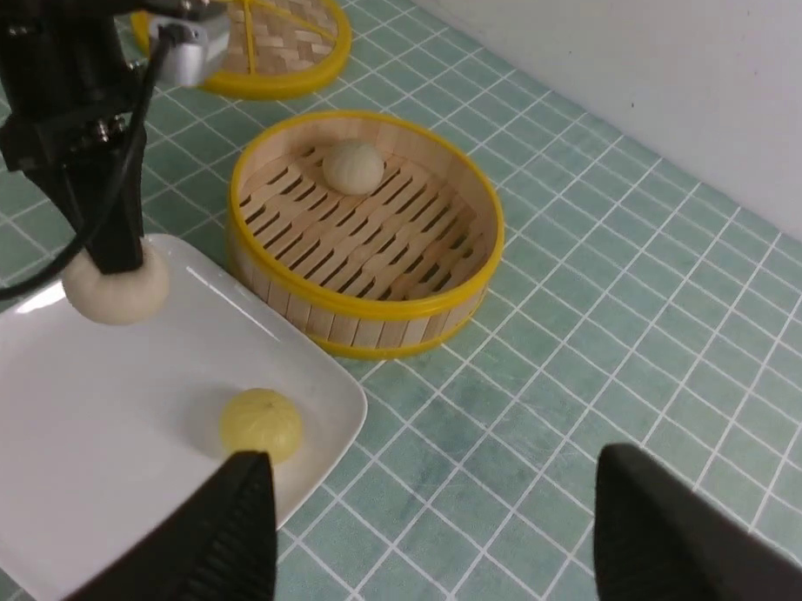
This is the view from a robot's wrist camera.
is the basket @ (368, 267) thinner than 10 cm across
no
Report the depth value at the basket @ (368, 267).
64.2 cm
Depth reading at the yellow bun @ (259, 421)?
51.1 cm
